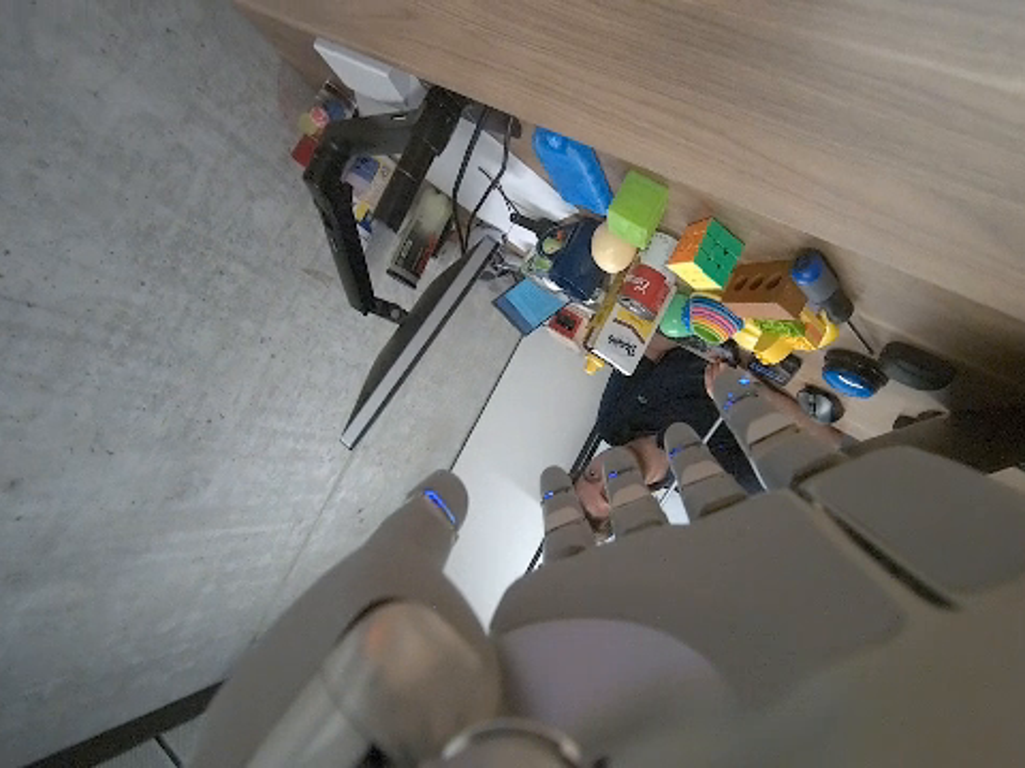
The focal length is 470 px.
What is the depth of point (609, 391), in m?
1.407
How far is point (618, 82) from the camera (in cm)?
35.6
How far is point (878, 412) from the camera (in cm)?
84.1
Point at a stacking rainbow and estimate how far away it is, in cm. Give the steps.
Position in the image: (714, 321)
Edge pixels: (687, 302), (729, 336)
Apparent size = √((729 − 687)² + (336 − 302)²) = 54 px
Real size ≈ 7.2 cm
Distance = focal length × real size ÷ apparent size = 470 × 7.2 ÷ 54 = 62.7 cm
